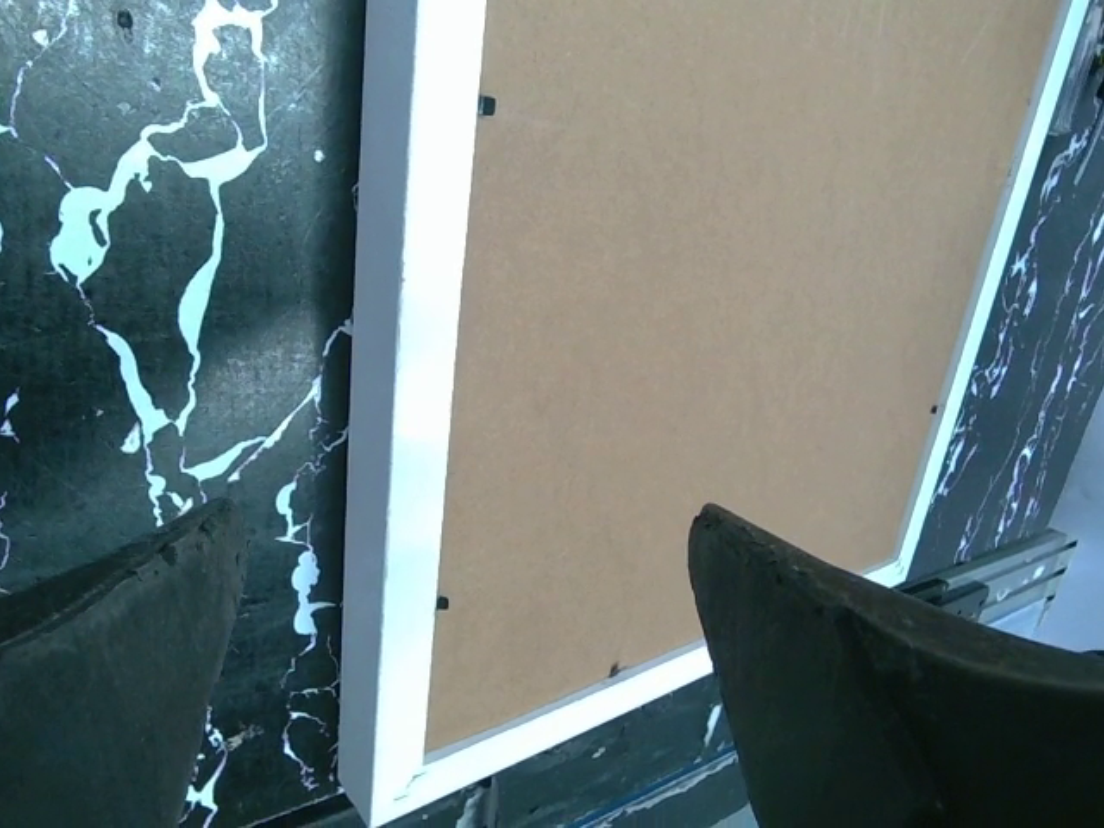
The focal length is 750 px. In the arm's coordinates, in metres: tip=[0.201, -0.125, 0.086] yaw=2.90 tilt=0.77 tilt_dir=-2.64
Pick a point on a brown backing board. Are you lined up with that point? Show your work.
Brown backing board: pixel (746, 154)
Going straight down, the gripper lands at: (313, 403)
Offset right in the picture ≈ 0.144 m
Offset up in the picture ≈ 0.062 m
Picture right, in the arm's axes = (cos(yaw), sin(yaw)) = (cos(2.90), sin(2.90)) = (-0.971, 0.239)
Picture up, in the arm's axes = (-sin(yaw), cos(yaw)) = (-0.239, -0.971)
Move = offset right × picture right + offset up × picture up = 0.144 × (-0.971, 0.239) + 0.062 × (-0.239, -0.971) = (-0.155, -0.026) m
Target = tip + move = (0.201, -0.125) + (-0.155, -0.026) = (0.046, -0.151) m
Length of the move = √((-0.155)² + (-0.026)²) = 0.157 m
Lined up (within 0.02 m)? 0.157 ≥ 0.02, so no
